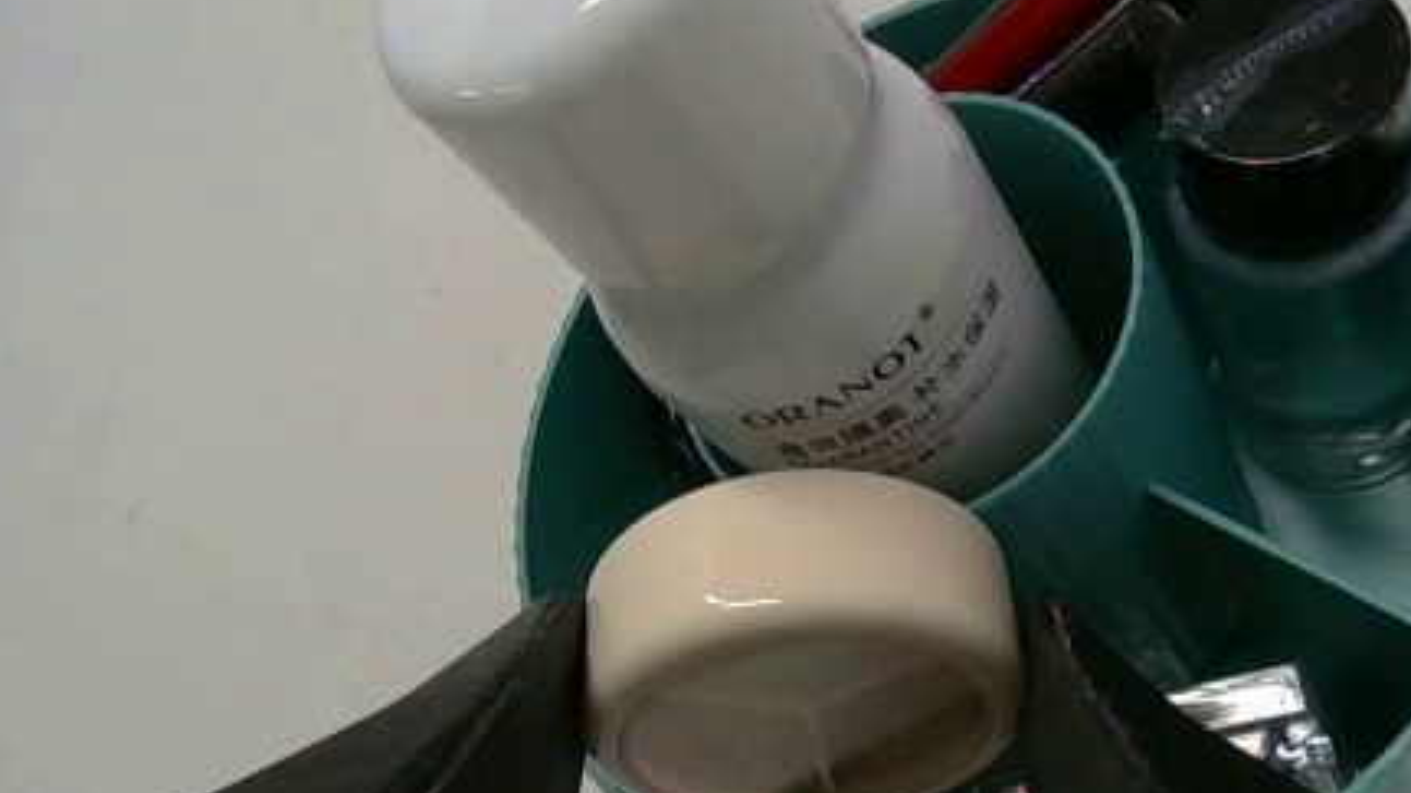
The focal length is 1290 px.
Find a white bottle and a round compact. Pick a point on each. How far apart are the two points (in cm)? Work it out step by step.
White bottle: at (617, 31), depth: about 9.7 cm
Round compact: at (800, 634), depth: about 12.4 cm
Offset across the image: about 5.0 cm
Depth offset = 12.4 - 9.7 = 2.7 cm
Straight-line distance = sqrt(offset across the image^2 + depth offset^2) = sqrt(5.0^2 + 2.7^2) = 5.7 cm
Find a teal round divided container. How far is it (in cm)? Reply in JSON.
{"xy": [1206, 601], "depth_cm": 17.8}
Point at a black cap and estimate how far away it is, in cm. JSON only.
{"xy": [1288, 77], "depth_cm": 14.8}
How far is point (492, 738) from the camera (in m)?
0.11
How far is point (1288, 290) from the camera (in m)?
0.16
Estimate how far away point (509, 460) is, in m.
0.34
